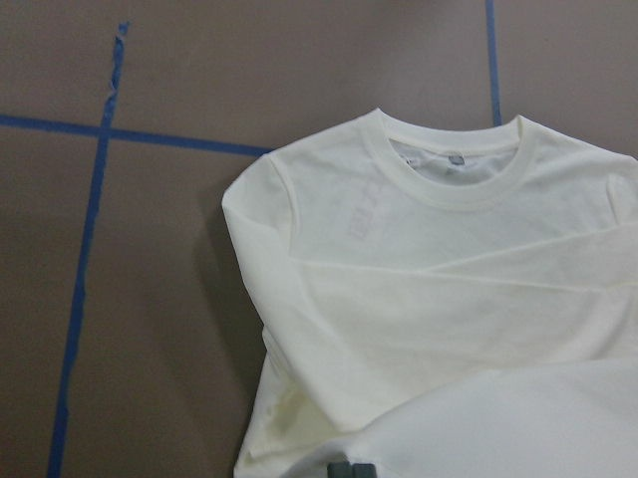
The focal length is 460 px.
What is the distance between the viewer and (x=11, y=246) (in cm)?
37.4

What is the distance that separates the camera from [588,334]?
430 millimetres

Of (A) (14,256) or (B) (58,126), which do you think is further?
(B) (58,126)

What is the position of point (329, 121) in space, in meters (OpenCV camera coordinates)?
(0.010, -0.119, 0.461)

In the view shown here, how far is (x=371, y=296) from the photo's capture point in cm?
40.3

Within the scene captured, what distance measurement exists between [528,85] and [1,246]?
0.530 metres

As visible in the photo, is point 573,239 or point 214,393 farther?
point 573,239

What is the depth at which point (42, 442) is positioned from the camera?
343 mm

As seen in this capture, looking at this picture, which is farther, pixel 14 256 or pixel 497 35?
pixel 497 35

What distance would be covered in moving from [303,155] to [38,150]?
231 mm

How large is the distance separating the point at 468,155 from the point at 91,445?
0.403 meters

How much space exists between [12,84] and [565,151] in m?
0.520

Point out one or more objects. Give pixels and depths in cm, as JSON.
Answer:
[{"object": "collar", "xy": [454, 174], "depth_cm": 43.8}]

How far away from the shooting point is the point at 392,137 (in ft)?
1.442

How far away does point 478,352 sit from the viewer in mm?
414

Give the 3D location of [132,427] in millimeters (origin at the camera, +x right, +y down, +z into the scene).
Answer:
(-144, 143, 355)

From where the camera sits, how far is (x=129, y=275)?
38.6 centimetres

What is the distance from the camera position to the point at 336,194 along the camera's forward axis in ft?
1.387
